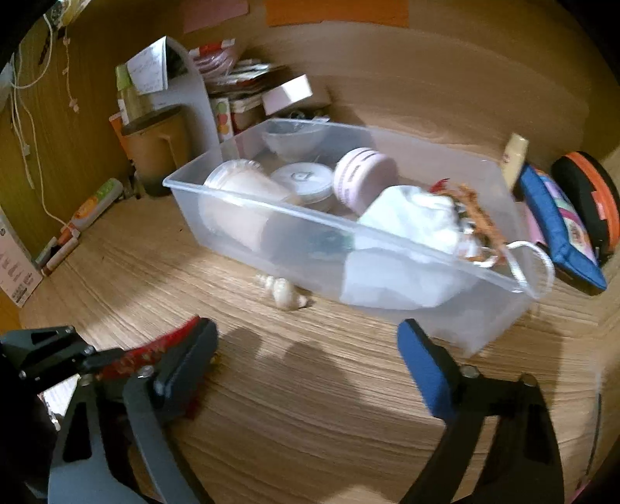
| the small white shell depth estimate | 16 centimetres |
| the brown mug depth estimate | 24 centimetres |
| 3D distance between the pink jar at (x=364, y=174) and the spot at pixel (x=355, y=318) | 11 centimetres |
| the spot at pixel (x=277, y=287) distance to camera | 16 centimetres |
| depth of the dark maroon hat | not in view |
